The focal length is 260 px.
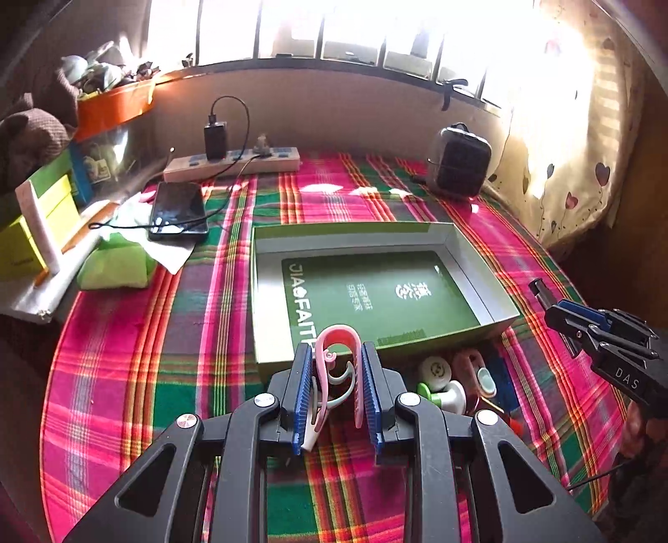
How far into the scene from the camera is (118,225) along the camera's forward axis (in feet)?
0.642

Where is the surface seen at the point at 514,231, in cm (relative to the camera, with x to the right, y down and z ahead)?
(35.6, -10.3, 40.6)

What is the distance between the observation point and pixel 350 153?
1.781 feet

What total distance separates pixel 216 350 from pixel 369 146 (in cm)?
56.0

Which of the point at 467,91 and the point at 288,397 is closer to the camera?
the point at 288,397

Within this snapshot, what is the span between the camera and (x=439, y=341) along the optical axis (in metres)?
0.183

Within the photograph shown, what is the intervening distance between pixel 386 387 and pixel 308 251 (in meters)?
0.210

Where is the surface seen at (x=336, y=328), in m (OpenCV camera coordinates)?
(0.002, 0.021, 0.120)

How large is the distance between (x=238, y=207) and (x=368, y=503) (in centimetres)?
35.9

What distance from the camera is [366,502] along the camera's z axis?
0.401 ft

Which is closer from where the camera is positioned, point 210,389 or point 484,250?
point 210,389

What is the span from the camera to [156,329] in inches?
7.45

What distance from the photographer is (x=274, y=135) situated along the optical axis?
20.04 inches

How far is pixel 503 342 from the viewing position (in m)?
0.224

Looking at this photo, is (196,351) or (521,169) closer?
(196,351)

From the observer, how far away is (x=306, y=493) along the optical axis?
0.124 metres

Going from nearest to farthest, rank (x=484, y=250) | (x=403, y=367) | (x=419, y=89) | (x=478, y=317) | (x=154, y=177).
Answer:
1. (x=403, y=367)
2. (x=478, y=317)
3. (x=484, y=250)
4. (x=154, y=177)
5. (x=419, y=89)

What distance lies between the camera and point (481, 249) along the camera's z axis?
0.333 metres

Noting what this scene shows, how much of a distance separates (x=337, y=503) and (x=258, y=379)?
0.353 ft

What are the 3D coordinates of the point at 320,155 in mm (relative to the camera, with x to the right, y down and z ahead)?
(-27, -277, 506)

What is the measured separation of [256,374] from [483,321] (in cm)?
22.5

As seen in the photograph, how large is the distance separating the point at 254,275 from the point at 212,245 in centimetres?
9.6

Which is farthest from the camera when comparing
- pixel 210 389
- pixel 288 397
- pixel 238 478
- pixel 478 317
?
pixel 478 317
